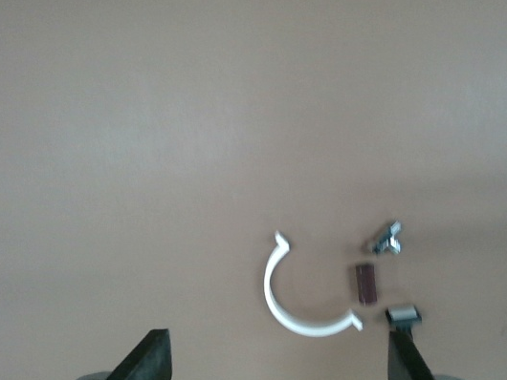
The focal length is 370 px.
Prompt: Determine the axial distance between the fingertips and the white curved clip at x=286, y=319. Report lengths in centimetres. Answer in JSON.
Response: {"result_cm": 40.7}

